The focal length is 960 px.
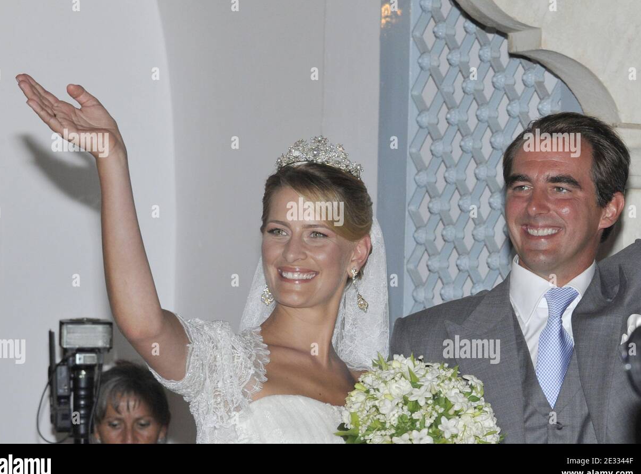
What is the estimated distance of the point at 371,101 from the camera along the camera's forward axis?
4005 mm

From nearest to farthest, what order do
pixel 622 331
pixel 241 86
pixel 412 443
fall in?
pixel 412 443, pixel 622 331, pixel 241 86

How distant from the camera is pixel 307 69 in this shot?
4.21m

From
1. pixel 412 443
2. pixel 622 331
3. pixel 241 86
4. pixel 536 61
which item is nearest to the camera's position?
pixel 412 443

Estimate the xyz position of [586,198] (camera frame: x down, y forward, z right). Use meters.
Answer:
(-0.11, 2.67, 0.74)

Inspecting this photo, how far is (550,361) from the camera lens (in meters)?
2.54

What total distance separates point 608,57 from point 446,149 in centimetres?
84

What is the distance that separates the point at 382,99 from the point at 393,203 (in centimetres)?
44

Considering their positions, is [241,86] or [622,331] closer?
[622,331]

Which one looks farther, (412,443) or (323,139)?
(323,139)

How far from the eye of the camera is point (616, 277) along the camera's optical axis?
2653mm

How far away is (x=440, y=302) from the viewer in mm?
3956

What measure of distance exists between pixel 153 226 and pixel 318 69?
1.04 m

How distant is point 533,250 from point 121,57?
7.74ft

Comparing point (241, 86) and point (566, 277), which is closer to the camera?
point (566, 277)

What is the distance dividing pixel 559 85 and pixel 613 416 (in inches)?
60.4

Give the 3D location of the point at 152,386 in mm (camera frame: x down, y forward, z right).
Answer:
(594, 3799, -667)

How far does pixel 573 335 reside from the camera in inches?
100

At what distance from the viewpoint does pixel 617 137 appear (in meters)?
2.77

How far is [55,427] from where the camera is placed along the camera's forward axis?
382cm

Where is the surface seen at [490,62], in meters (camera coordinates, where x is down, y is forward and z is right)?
(-0.68, 3.76, 0.66)

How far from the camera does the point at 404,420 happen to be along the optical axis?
2052 millimetres

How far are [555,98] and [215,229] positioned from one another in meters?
1.60
